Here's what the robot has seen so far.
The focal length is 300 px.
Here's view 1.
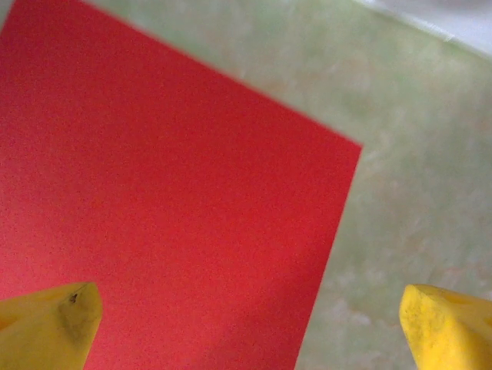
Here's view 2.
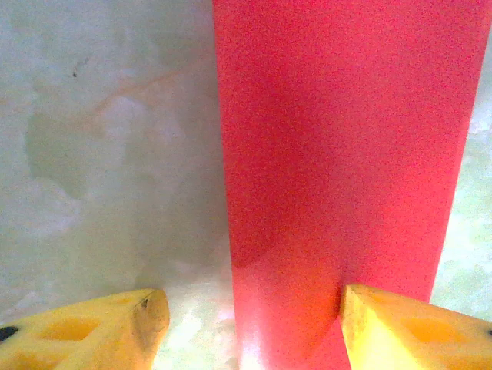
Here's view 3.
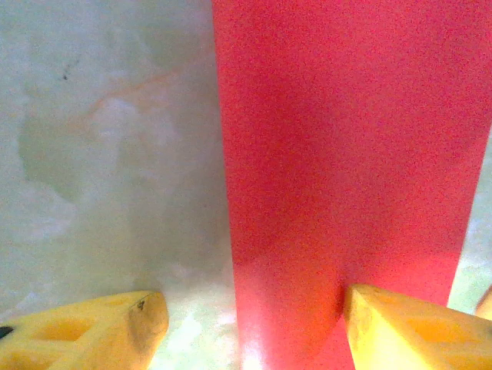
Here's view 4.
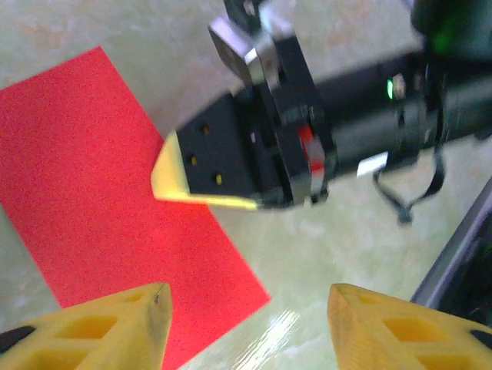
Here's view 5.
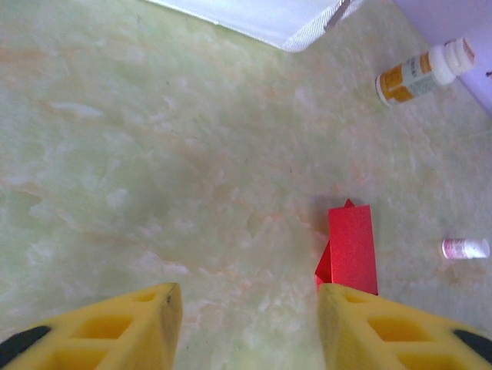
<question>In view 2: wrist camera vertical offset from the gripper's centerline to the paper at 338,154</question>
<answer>3.8 cm up</answer>
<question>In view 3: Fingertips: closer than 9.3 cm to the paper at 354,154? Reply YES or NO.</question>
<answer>YES</answer>
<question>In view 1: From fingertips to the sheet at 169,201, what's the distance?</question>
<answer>about 7.4 cm</answer>
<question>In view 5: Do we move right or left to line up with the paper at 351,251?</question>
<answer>right</answer>
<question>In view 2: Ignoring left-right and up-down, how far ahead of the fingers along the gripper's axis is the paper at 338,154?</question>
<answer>about 1.1 cm</answer>
